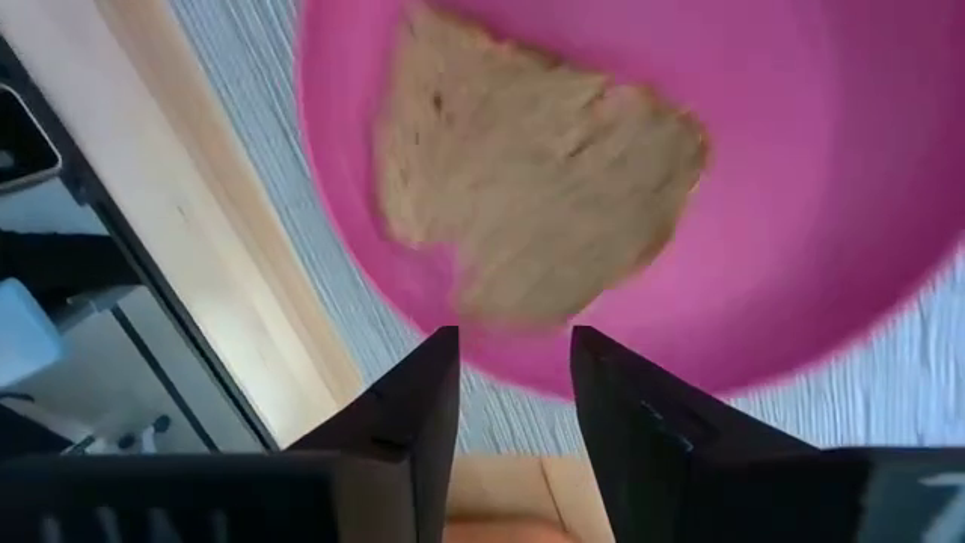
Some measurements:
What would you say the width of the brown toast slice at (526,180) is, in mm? 113
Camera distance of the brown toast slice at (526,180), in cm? 17.1
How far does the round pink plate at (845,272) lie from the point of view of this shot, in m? 0.151
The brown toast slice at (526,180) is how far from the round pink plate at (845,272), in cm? 10.4
